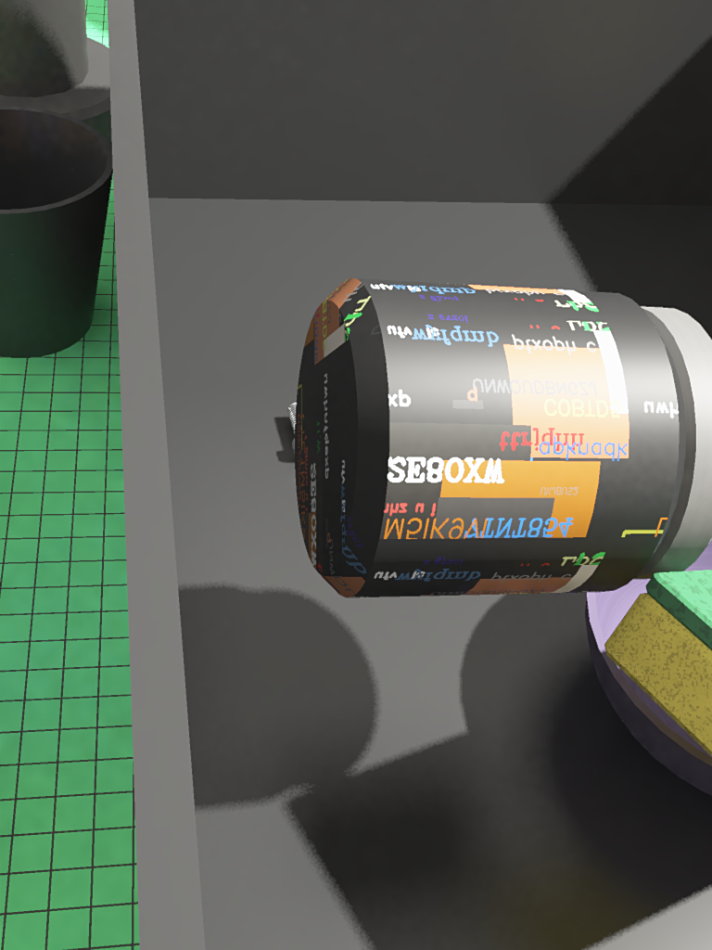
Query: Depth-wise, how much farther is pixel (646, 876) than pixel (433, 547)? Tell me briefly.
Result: Just about 8.8 cm.
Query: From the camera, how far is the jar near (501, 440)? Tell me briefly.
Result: Somewhere near 25.5 cm.
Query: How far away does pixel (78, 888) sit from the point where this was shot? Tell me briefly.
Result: I'd estimate 32.7 cm.
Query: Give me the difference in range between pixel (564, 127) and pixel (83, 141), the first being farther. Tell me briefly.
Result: Just about 12.5 cm.
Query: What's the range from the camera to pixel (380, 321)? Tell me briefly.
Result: Depth: 25.7 cm.
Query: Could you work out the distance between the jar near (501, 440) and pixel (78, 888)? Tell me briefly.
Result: Just about 19.3 cm.
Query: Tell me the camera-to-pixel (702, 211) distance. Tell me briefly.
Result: Close to 66.1 cm.
